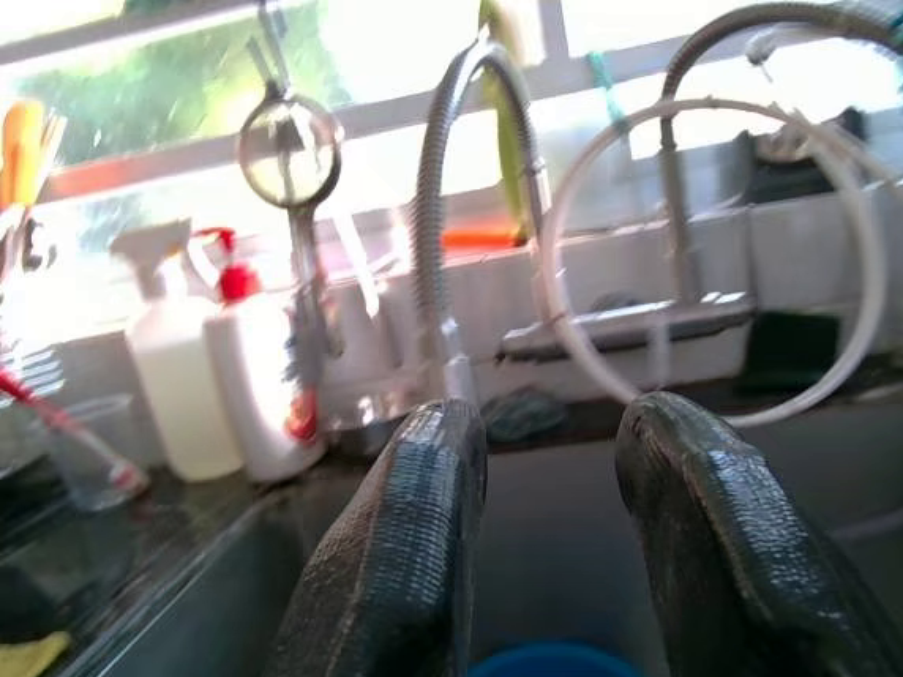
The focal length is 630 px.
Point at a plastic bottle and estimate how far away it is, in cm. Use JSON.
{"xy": [166, 335], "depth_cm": 47.1}
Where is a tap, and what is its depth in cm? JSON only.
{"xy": [447, 377], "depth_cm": 28.6}
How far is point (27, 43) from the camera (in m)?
0.504
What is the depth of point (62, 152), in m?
0.593
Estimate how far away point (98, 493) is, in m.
0.488
